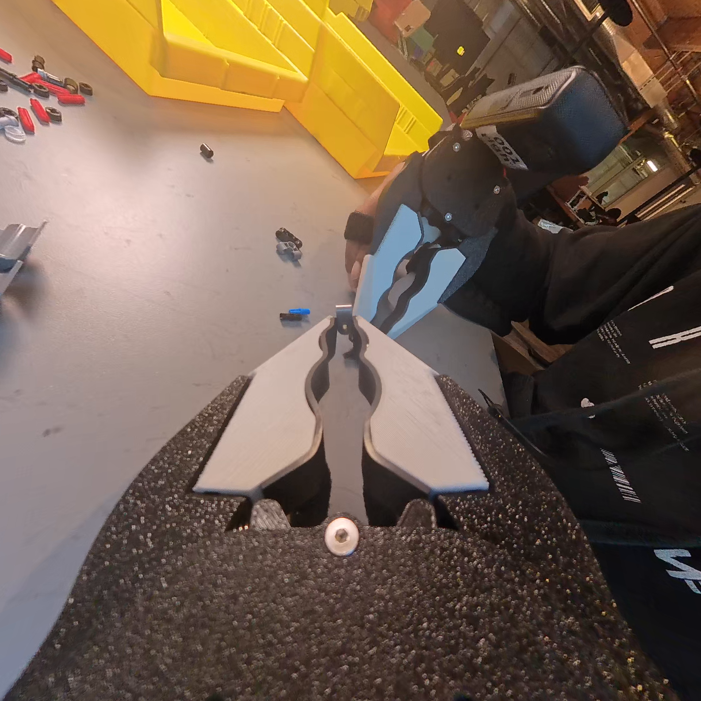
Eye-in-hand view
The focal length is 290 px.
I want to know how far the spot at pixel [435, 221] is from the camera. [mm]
roughly 221 mm
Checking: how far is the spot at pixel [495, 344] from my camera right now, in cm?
roughly 40.2 cm
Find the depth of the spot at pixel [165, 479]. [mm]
roughly 65 mm
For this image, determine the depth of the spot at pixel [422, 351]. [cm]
roughly 28.7 cm
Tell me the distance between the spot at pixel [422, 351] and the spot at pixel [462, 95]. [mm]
roughly 4112 mm
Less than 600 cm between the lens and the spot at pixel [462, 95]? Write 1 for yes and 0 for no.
1
